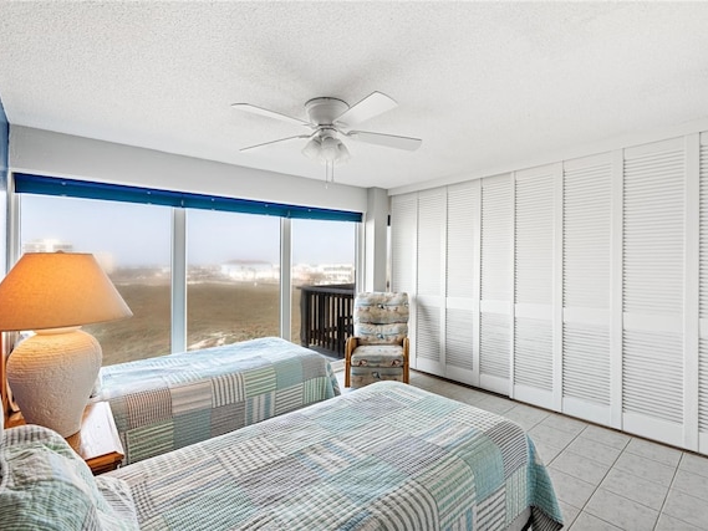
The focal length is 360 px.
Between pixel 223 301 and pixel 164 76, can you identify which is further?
pixel 223 301

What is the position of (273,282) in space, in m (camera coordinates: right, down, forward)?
(-0.93, 0.20, 4.20)

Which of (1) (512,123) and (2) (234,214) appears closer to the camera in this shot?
(1) (512,123)

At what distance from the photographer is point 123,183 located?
10.4 ft

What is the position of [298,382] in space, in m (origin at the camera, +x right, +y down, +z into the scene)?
(-0.42, 0.90, 2.78)

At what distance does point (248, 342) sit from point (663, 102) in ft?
12.0

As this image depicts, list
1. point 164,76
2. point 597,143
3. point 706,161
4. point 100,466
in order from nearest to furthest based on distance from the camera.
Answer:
point 100,466 < point 164,76 < point 706,161 < point 597,143

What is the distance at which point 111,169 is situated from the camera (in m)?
3.08

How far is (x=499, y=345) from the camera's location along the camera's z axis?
3.70 metres

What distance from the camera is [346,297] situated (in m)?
4.90

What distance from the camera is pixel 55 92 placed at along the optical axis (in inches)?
86.2

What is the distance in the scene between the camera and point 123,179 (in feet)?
10.3

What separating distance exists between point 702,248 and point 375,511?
9.65 feet

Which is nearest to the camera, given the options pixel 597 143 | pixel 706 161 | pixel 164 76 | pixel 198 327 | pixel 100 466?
pixel 100 466

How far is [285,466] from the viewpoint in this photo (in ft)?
4.80

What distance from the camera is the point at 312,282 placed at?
457cm

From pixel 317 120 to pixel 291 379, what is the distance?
187 cm

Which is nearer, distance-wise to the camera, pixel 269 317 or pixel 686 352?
pixel 686 352

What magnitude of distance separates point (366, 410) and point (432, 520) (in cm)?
75

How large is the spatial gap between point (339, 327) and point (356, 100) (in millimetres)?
3304

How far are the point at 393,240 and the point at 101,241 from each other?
3199mm

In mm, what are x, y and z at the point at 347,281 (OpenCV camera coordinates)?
(-75, 223, 4916)

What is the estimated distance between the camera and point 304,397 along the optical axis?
9.20 feet
